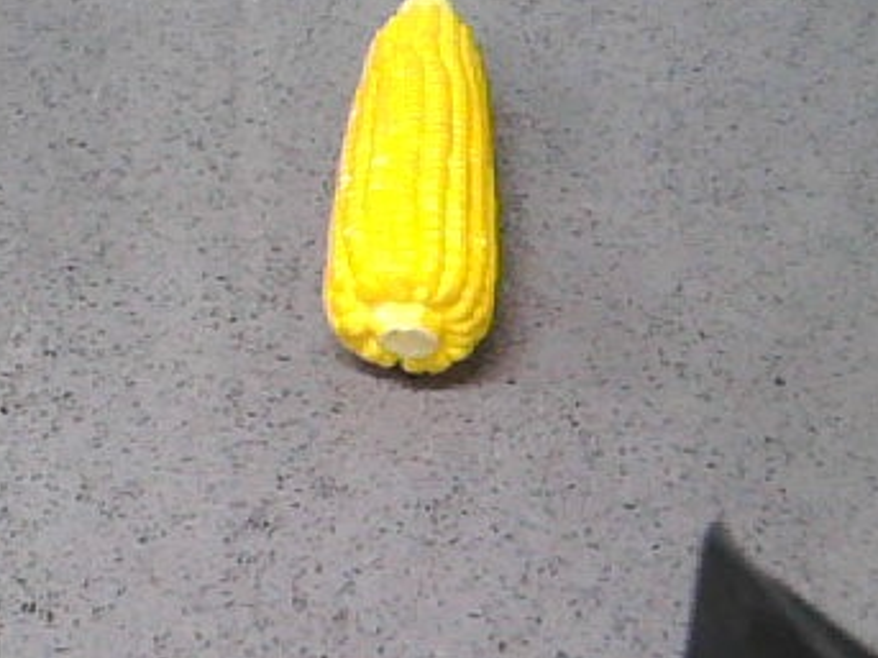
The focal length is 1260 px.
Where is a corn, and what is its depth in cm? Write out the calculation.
Location: (413, 206)
Endpoints: (339, 181), (495, 181)
Size in pixels = 495 - 339 = 156 px
Real size ≈ 4.8 cm
Distance from the camera = focal length · real size / size in pixels = 1260 · 4.8 / 156 = 38.8 cm
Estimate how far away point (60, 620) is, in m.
0.32
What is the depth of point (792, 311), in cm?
41.3
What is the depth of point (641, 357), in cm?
39.6
